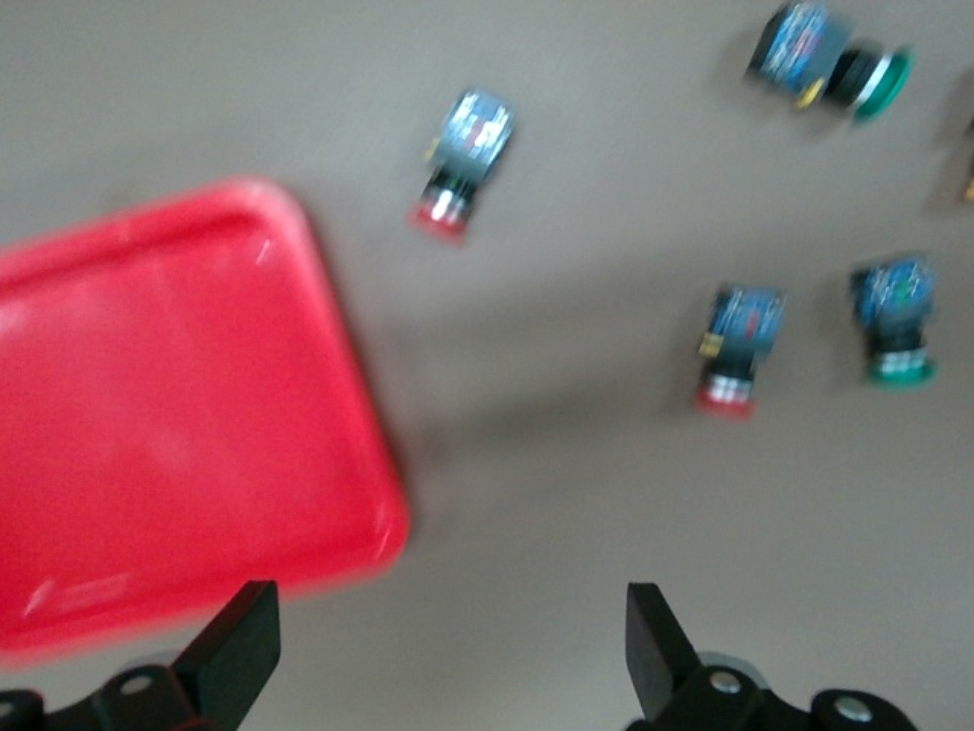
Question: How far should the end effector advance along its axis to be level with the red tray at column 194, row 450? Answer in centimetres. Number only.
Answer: 24.1

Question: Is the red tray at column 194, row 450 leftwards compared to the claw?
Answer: Yes

